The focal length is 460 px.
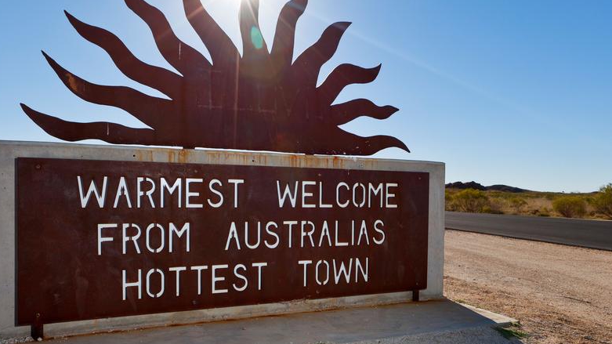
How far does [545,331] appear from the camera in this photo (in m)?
5.23

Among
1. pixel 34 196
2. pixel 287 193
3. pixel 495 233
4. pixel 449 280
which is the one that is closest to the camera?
pixel 34 196

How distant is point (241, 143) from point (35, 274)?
2523 millimetres

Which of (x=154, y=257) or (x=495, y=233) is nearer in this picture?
(x=154, y=257)

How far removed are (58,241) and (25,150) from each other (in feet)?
3.12

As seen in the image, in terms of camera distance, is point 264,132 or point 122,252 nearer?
point 122,252

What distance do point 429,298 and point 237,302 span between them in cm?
275

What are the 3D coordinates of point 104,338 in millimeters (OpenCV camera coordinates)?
(-1951, 1610, 4484)

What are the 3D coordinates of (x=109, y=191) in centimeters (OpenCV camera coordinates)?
(-203, 20, 472)

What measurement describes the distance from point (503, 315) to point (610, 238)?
45.0 feet

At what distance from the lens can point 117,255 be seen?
474 cm

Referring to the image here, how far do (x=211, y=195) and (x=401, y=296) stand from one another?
293 centimetres

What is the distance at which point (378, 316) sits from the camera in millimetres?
5492

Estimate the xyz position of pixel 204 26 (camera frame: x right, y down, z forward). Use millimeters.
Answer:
(-1237, -1782, 5518)

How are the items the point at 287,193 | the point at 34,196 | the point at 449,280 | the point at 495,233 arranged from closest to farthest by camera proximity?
the point at 34,196 → the point at 287,193 → the point at 449,280 → the point at 495,233

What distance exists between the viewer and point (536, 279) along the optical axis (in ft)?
30.2

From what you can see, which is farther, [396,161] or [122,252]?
[396,161]

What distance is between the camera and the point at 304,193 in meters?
5.63

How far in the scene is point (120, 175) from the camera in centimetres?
476

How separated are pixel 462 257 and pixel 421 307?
6.52 metres

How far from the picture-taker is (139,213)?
483 cm

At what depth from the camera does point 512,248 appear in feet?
47.0

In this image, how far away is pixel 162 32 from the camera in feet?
17.5
